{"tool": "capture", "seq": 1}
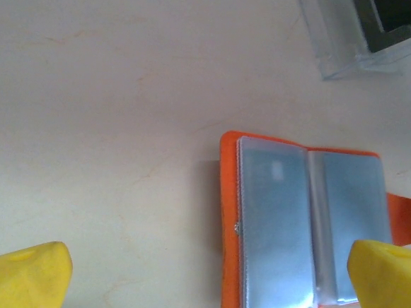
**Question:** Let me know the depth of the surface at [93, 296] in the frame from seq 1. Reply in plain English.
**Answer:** The depth at the surface at [93, 296] in the frame from seq 1 is 0.134 m.

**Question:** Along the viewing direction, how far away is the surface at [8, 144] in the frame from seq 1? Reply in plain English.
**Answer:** From the lens, the surface at [8, 144] in the frame from seq 1 is about 0.134 m away.

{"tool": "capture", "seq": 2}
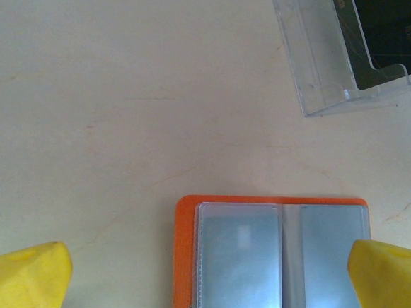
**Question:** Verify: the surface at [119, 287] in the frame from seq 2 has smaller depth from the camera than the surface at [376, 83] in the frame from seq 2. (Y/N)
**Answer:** Y

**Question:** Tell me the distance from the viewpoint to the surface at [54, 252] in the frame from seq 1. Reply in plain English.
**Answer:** The depth at the surface at [54, 252] in the frame from seq 1 is 0.086 m.

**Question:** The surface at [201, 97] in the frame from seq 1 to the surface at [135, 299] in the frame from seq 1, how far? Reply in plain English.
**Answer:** The estimated distance from the surface at [135, 299] in the frame from seq 1 to the surface at [201, 97] in the frame from seq 1 is 0.120 m.

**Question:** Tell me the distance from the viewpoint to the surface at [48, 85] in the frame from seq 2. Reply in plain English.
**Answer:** The z-distance from the camera to the surface at [48, 85] in the frame from seq 2 is 0.140 m.

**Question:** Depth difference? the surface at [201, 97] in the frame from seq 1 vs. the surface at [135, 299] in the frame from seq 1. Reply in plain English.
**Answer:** The camera's distance to the surface at [201, 97] in the frame from seq 1 is greater than its distance to the surface at [135, 299] in the frame from seq 1 by 0.035 m.

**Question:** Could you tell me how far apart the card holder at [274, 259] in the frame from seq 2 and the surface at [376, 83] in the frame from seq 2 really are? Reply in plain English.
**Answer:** The card holder at [274, 259] in the frame from seq 2 and the surface at [376, 83] in the frame from seq 2 are 0.121 m apart.

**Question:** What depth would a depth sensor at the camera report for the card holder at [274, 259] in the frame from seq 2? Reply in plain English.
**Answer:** Looking through the camera, the card holder at [274, 259] in the frame from seq 2 is about 0.144 m away.

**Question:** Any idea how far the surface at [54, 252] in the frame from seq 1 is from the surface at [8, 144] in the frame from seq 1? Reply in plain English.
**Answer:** The real-world distance between the surface at [54, 252] in the frame from seq 1 and the surface at [8, 144] in the frame from seq 1 is approximately 0.078 m.

